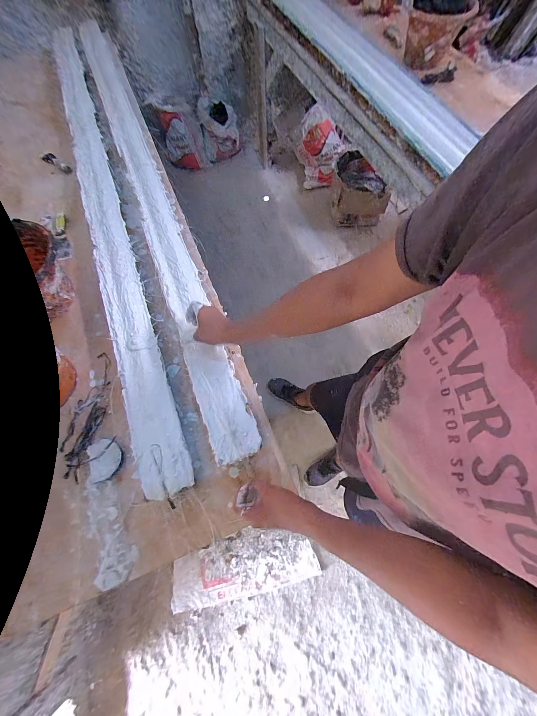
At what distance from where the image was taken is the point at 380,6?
136.7 cm

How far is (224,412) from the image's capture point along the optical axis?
57.8 cm

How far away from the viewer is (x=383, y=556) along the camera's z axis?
361mm

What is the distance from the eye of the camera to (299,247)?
1.764 metres

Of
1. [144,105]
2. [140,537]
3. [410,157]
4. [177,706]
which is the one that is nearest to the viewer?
[140,537]

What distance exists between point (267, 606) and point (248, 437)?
1051 mm

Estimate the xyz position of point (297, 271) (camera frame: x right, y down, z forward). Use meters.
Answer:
(0.180, -0.546, 1.725)

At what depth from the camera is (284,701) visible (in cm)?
102.3

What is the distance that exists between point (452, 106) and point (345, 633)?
2101 millimetres

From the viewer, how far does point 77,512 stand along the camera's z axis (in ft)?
1.839

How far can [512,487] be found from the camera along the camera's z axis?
0.645 ft

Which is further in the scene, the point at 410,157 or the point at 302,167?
the point at 302,167

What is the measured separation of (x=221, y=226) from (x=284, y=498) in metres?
1.859

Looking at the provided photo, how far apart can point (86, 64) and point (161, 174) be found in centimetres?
81.1

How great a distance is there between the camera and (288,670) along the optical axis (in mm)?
1063

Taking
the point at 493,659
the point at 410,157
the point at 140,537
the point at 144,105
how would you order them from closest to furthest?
the point at 493,659 < the point at 140,537 < the point at 410,157 < the point at 144,105

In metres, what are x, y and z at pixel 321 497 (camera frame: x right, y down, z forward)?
(0.251, 0.665, 1.302)

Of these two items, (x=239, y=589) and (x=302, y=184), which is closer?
(x=239, y=589)

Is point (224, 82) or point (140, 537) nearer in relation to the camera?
point (140, 537)

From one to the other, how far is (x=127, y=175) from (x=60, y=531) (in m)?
1.021

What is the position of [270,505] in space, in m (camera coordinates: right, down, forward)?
(0.003, 0.239, 0.444)

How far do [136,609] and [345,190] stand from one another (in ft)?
7.564

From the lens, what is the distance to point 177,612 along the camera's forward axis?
1.123 metres
